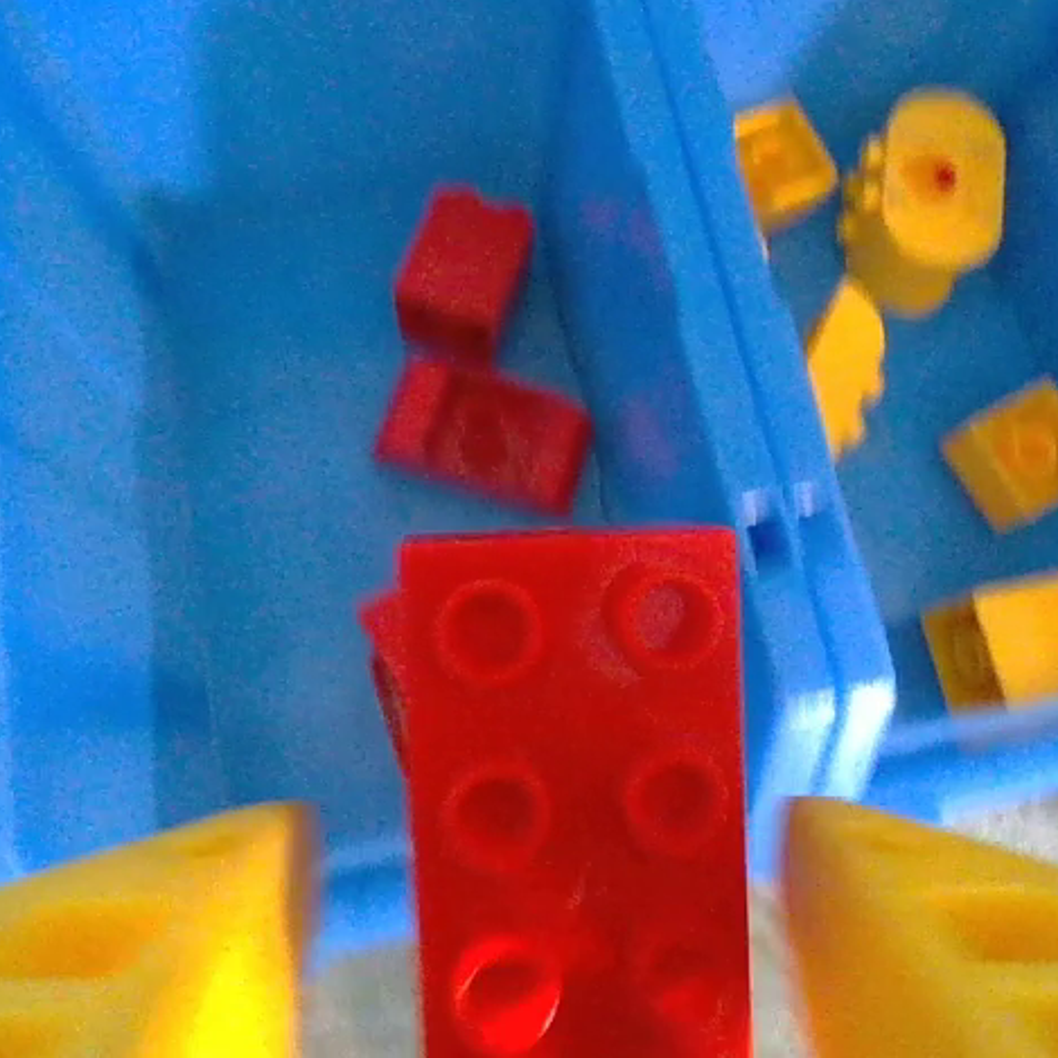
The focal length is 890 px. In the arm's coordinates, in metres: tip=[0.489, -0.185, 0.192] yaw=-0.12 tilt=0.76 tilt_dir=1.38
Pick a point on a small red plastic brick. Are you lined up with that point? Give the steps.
Small red plastic brick: pixel (461, 278)
Spot straight below the gripper: (542, 850)
Gap right in the picture ≈ -0.014 m
Gap up in the picture ≈ 0.153 m
Picture right, in the arm's axes = (cos(yaw), sin(yaw)) = (cos(-0.12), sin(-0.12)) = (0.993, -0.120)
Picture up, in the arm's axes = (-sin(yaw), cos(yaw)) = (0.120, 0.993)
Move = gap right × picture right + gap up × picture up = -0.014 × (0.993, -0.120) + 0.153 × (0.120, 0.993) = (0.004, 0.154) m
Goal = tip + move = (0.489, -0.185) + (0.004, 0.154) = (0.493, -0.031) m
Distance to move = √(0.004² + 0.154²) = 0.154 m
Lined up (within 0.02 m)? 0.154 ≥ 0.02, so no
